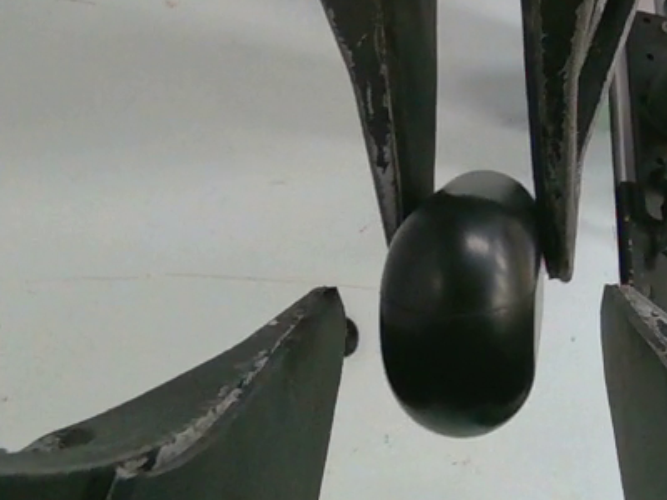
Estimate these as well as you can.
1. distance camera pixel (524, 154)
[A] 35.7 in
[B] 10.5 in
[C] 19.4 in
C
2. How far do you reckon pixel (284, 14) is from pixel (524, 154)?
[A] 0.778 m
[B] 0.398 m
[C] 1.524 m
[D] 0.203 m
D
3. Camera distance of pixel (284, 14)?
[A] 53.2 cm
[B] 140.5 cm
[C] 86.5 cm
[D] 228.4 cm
A
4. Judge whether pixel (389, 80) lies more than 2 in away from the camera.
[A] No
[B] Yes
B
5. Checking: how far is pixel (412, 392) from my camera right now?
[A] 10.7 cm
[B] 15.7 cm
A
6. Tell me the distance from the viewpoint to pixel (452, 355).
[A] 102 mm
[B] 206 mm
A
